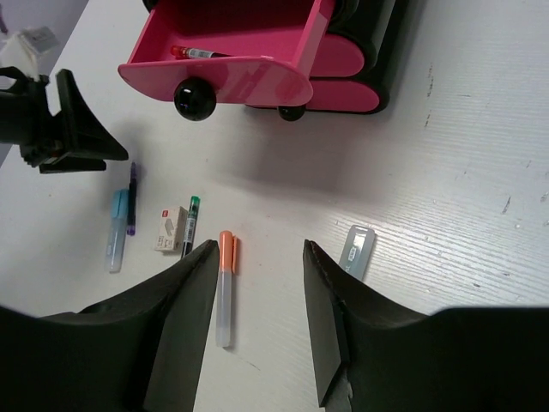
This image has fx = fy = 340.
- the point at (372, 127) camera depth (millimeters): 342
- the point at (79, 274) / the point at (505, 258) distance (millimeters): 521
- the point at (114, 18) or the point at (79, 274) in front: point at (79, 274)
